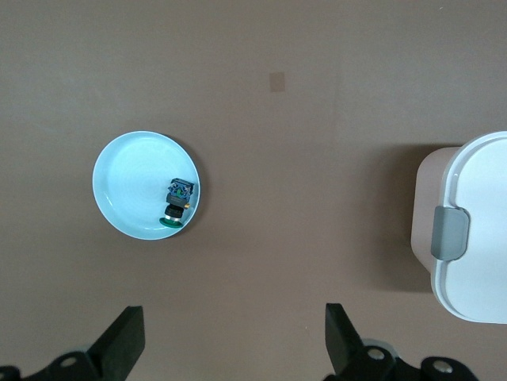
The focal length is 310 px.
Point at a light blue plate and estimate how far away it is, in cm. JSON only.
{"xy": [136, 167], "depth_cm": 52.4}
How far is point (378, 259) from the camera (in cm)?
52.5
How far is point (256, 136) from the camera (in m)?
0.503
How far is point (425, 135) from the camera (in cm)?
48.4
